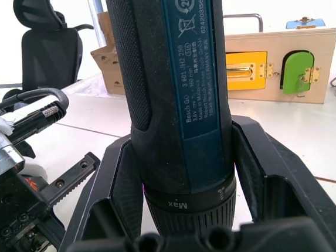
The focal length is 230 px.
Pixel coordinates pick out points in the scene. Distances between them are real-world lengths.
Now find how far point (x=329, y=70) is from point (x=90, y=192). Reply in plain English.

Point (x=90, y=192) and point (x=329, y=70) sit about 437 millimetres from each other.

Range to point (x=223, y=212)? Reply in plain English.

The distance from the camera to point (x=223, y=212) is 89 millimetres.

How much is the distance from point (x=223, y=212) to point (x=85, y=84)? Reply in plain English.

The Euclidean distance from point (x=223, y=212) to point (x=85, y=84) measures 647 millimetres.

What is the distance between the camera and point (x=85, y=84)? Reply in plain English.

The distance between the lens and point (x=85, y=84) is 659 millimetres.

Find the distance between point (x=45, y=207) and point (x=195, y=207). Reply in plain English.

As the crow flies, point (x=45, y=207) to point (x=195, y=207) is 87 millimetres.

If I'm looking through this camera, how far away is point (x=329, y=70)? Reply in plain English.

Point (x=329, y=70) sits 374 millimetres from the camera.

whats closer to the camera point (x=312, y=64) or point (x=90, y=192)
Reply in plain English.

Of point (x=312, y=64) and point (x=90, y=192), the shallower in depth is point (x=90, y=192).

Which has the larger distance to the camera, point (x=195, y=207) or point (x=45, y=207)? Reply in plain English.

Between point (x=195, y=207) and point (x=45, y=207), the more distant from the lens is point (x=45, y=207).

